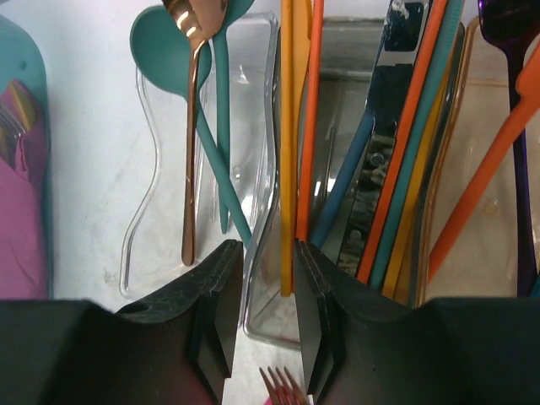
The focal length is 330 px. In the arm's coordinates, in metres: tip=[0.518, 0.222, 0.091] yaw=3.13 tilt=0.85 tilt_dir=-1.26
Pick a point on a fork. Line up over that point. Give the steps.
Fork: at (285, 392)
Where the gripper would land: (289, 228)
Error right in the image ≈ -0.011 m
Error up in the image ≈ -0.126 m
Image right, in the arm's axes = (cos(yaw), sin(yaw)) = (cos(3.13), sin(3.13)) = (-1.000, 0.012)
Image up, in the arm's axes = (-sin(yaw), cos(yaw)) = (-0.012, -1.000)
Move = error right · image right + error up · image up = -0.011 · (-1.000, 0.012) + (-0.126) · (-0.012, -1.000) = (0.013, 0.126) m
New position = tip + move = (0.518, 0.222) + (0.013, 0.126) = (0.531, 0.348) m
Distance to move = √(0.013² + 0.126²) = 0.127 m
Lined up before moving (within 0.02 m)? 0.127 ≥ 0.02, so no
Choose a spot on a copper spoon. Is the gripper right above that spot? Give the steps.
Copper spoon: at (199, 18)
Where the gripper would land: (289, 228)
Error right in the image ≈ -0.032 m
Error up in the image ≈ 0.103 m
Image right, in the arm's axes = (cos(yaw), sin(yaw)) = (cos(3.13), sin(3.13)) = (-1.000, 0.012)
Image up, in the arm's axes = (-sin(yaw), cos(yaw)) = (-0.012, -1.000)
Move = error right · image right + error up · image up = -0.032 · (-1.000, 0.012) + 0.103 · (-0.012, -1.000) = (0.031, -0.103) m
New position = tip + move = (0.518, 0.222) + (0.031, -0.103) = (0.549, 0.119) m
Distance to move = √(0.031² + (-0.103)²) = 0.108 m
Lined up (within 0.02 m)? 0.108 ≥ 0.02, so no
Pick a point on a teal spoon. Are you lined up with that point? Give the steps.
Teal spoon: at (160, 48)
Where the gripper would land: (289, 228)
Error right in the image ≈ -0.061 m
Error up in the image ≈ 0.096 m
Image right, in the arm's axes = (cos(yaw), sin(yaw)) = (cos(3.13), sin(3.13)) = (-1.000, 0.012)
Image up, in the arm's axes = (-sin(yaw), cos(yaw)) = (-0.012, -1.000)
Move = error right · image right + error up · image up = -0.061 · (-1.000, 0.012) + 0.096 · (-0.012, -1.000) = (0.060, -0.097) m
New position = tip + move = (0.518, 0.222) + (0.060, -0.097) = (0.578, 0.125) m
Distance to move = √(0.060² + (-0.097)²) = 0.114 m
Lined up (within 0.02 m)? 0.114 ≥ 0.02, so no
